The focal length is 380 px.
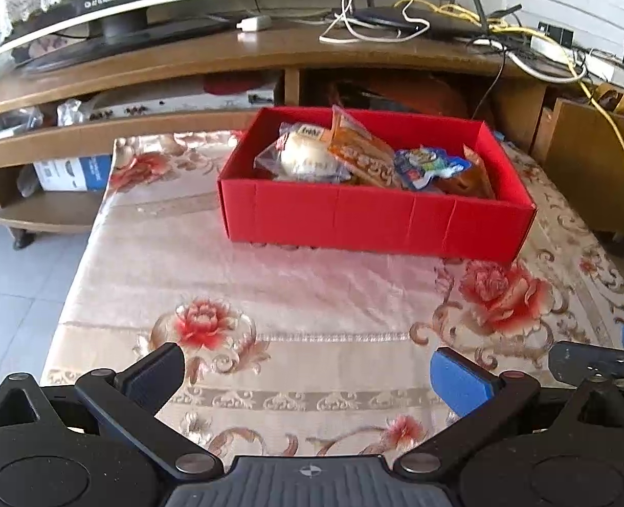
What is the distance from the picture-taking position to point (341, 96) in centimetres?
55.4

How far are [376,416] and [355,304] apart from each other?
0.098 m

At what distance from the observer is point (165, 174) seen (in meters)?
0.456

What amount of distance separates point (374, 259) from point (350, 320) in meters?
0.074

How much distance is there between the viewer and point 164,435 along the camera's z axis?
0.067 m

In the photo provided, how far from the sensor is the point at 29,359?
1.761ft

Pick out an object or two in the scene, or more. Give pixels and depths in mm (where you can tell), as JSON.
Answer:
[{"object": "orange packet", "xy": [360, 155], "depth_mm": 321}, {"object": "clear-wrapped bun", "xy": [306, 160]}, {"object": "long wooden TV stand", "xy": [209, 56], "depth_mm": 450}, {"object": "floral cloth", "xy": [311, 286], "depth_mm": 321}, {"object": "blue packet", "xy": [429, 166], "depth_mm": 365}, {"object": "red cardboard box", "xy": [373, 222], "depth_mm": 326}]

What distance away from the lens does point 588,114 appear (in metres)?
0.448

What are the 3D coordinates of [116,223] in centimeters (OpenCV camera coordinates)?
(-21.4, -3.3, 38.1)

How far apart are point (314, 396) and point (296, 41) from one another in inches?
18.61

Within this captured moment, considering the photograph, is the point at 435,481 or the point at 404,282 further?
the point at 404,282

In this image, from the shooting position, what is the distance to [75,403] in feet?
0.255

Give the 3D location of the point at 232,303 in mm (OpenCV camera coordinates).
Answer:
(-64, 40, 304)

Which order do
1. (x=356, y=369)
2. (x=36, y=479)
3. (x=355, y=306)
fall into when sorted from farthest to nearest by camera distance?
(x=355, y=306), (x=356, y=369), (x=36, y=479)

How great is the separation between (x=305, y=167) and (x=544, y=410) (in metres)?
0.286

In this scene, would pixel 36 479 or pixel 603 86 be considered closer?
pixel 36 479

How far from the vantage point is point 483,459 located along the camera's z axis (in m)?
0.057

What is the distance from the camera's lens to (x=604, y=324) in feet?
0.925
